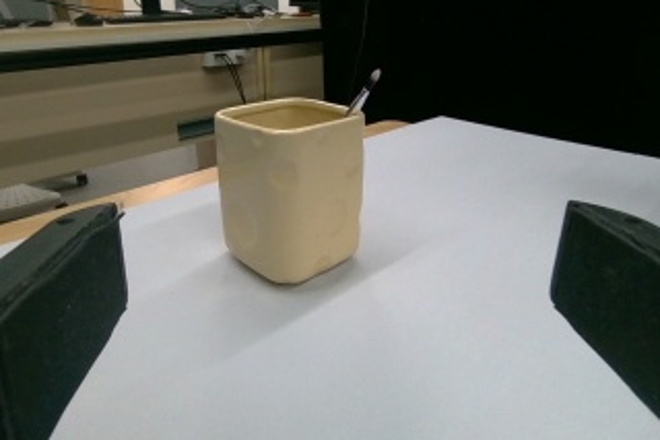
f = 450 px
Could you tell me the width of the cream square cup at (289, 145)? Answer in a sentence. The cream square cup at (289, 145) has a width of 3.8 inches.
